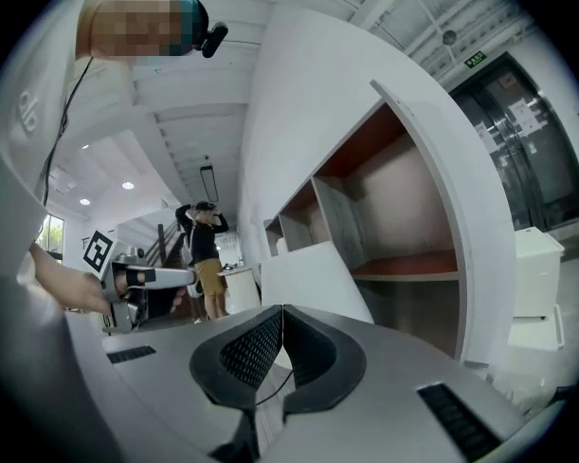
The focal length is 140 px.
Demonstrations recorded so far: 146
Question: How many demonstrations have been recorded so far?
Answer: 146 demonstrations

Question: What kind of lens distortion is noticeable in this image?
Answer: Strong fisheye curvature with dark corners

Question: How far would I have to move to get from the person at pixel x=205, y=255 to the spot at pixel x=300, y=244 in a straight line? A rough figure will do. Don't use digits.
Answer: one hundred forty-two centimetres

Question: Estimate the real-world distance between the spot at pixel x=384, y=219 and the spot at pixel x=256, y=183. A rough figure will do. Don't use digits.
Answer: one hundred forty-one centimetres

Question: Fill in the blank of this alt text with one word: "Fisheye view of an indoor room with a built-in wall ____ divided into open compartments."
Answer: Shelf

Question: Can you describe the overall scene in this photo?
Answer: A wide fisheye view shows a bright indoor space with white walls, a high white ceiling and a shelving unit with reddish-brown compartments. Dark gripper jaws point into the view from the bottom, and a hand on the left holds a device with a black-and-white square marker. In the background, someone in a dark top and tan shorts stands with raised arms.

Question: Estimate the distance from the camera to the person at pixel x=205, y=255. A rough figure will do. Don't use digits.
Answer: one hundred fifty-seven centimetres

